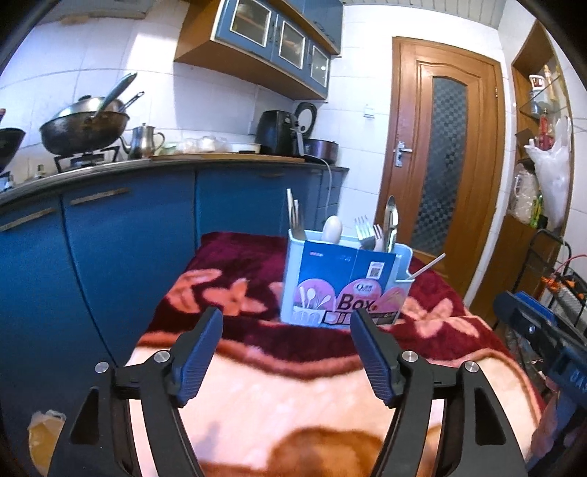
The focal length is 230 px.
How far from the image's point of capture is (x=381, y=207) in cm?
148.2

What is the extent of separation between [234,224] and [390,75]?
1.518 meters

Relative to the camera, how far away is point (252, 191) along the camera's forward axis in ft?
2.656

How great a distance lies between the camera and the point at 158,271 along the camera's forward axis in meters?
0.561

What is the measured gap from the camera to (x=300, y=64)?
102.4 cm

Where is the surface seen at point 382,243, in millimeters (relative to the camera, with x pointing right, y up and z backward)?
(144, 12, -326)

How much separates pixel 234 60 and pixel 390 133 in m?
1.084

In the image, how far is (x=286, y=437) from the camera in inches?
5.93

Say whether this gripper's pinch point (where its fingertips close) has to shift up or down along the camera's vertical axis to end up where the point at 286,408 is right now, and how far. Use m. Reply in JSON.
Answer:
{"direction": "down", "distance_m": 0.118}

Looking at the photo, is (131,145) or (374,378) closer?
(374,378)

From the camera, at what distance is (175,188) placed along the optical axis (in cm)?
53.5

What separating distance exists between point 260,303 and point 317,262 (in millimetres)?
129

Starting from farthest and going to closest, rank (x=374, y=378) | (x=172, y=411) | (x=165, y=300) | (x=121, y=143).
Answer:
1. (x=121, y=143)
2. (x=165, y=300)
3. (x=374, y=378)
4. (x=172, y=411)

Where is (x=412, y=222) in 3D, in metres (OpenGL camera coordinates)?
(0.859, 0.197, -1.390)

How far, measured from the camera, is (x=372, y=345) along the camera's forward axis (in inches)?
3.33

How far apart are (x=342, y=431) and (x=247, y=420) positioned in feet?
0.296

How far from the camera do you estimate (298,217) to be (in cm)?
30.8

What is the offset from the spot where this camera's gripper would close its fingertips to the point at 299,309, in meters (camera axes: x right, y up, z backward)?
(0.015, -0.044, -0.164)

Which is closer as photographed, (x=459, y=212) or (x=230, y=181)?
(x=230, y=181)

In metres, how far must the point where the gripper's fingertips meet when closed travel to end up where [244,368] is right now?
0.139

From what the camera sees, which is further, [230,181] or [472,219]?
[472,219]

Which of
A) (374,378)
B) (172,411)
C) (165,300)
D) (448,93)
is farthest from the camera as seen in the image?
(448,93)

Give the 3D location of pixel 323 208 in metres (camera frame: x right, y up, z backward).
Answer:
(0.220, 0.268, -1.419)

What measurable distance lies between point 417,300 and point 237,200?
2.070 ft

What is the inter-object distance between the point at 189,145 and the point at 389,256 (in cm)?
89.2

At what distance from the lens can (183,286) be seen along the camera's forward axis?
13.69 inches

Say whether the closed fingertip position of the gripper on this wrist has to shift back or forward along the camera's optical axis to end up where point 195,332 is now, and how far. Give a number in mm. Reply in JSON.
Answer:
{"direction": "back", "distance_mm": 39}
